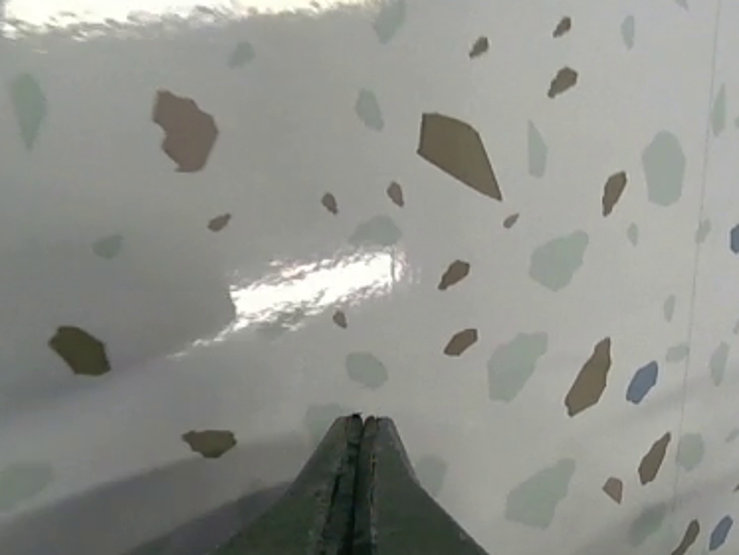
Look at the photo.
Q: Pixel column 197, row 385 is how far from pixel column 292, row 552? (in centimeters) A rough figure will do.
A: 10
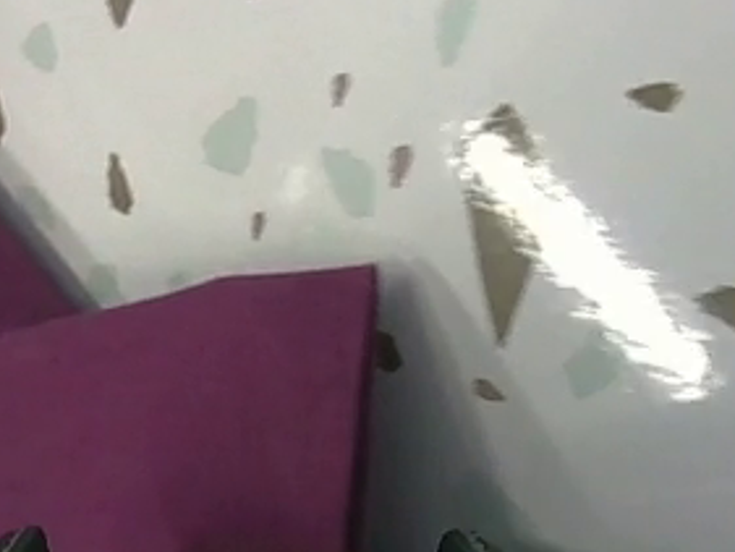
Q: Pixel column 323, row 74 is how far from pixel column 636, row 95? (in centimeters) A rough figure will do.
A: 5
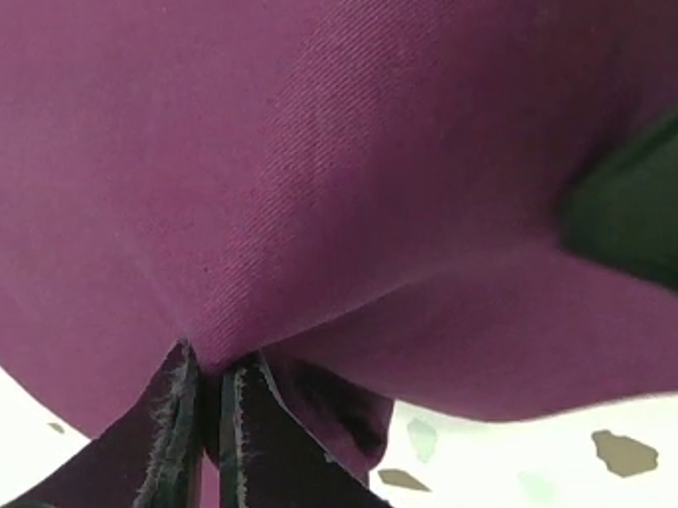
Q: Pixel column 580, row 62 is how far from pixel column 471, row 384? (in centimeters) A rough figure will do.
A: 10
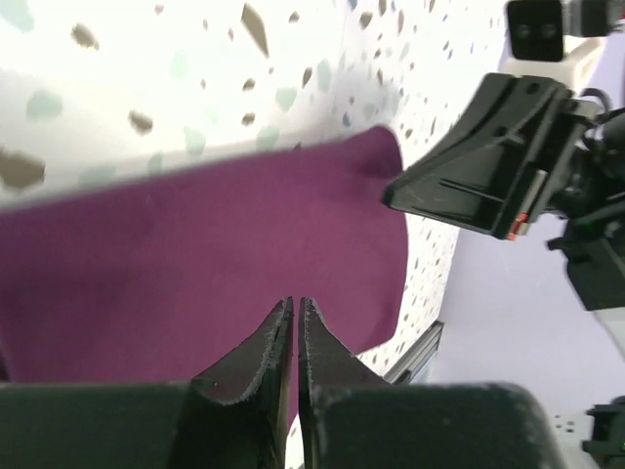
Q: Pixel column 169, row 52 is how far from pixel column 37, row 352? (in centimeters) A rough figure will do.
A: 14
